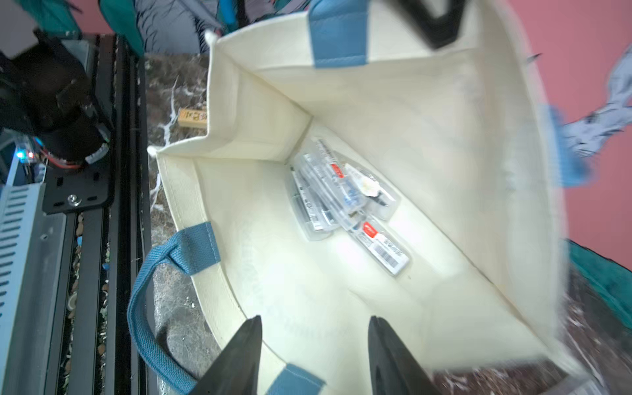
Q: Splitting the photo down the middle, which half would be wrong to throw away if the part of the canvas bag at (431, 116) is needed, left or right?
A: Right.
Q: If one sentence says the canvas bag at (431, 116) is not left of centre and another says the canvas bag at (431, 116) is not right of centre, which sentence is wrong, the second or the first?
A: The second.
